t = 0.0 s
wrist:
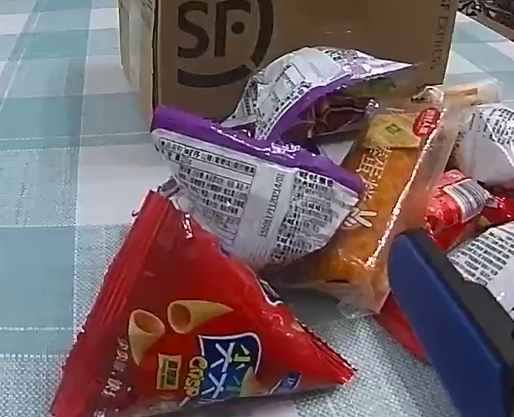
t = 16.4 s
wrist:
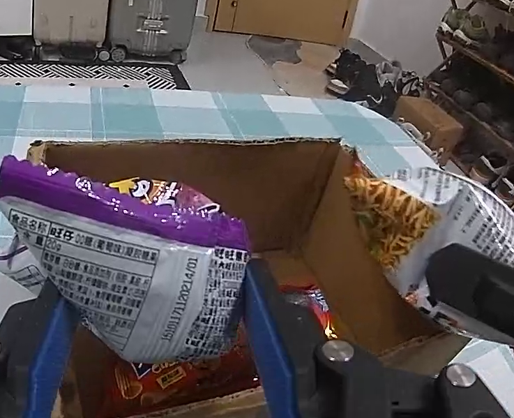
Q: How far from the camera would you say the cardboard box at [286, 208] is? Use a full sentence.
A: From the viewpoint of this photo, the cardboard box at [286, 208] is 35.4 cm away.
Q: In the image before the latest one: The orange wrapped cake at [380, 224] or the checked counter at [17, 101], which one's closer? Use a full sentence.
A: Of the two, the checked counter at [17, 101] and the orange wrapped cake at [380, 224], the one nearest the camera is the orange wrapped cake.
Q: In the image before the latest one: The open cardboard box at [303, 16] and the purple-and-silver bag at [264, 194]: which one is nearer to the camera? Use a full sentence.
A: Between the open cardboard box at [303, 16] and the purple-and-silver bag at [264, 194], the one that comes first in depth is the purple-and-silver bag.
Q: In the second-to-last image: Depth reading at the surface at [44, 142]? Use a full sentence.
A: Relative to the camera, the surface at [44, 142] sits at a depth of 33.8 cm.
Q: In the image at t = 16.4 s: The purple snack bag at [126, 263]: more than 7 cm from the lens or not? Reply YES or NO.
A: YES
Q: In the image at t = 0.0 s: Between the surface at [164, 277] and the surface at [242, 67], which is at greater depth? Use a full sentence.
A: Given the surface at [164, 277] and the surface at [242, 67], the farther one from the lens is the surface at [242, 67].
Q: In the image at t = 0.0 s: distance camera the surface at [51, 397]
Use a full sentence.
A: From the lens, the surface at [51, 397] is about 18.8 cm away.
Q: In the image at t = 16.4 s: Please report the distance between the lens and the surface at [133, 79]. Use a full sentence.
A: From the lens, the surface at [133, 79] is about 200.1 cm away.
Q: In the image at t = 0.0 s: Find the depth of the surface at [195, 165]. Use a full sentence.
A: The distance from the camera to the surface at [195, 165] is 19.9 cm.
